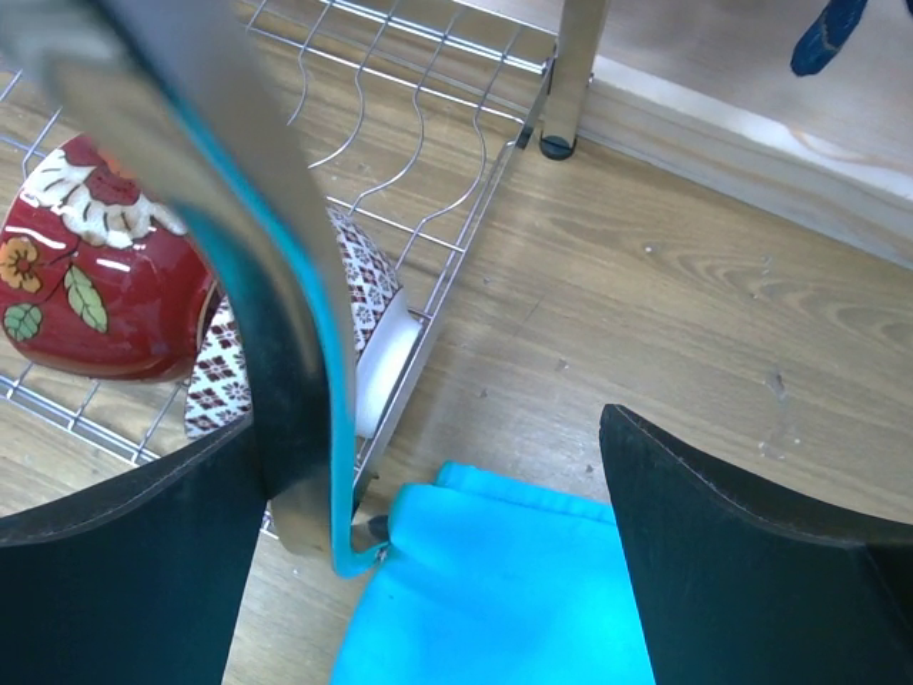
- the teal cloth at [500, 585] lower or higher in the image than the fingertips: lower
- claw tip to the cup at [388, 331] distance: 0.080 m
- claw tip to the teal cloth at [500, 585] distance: 0.138 m
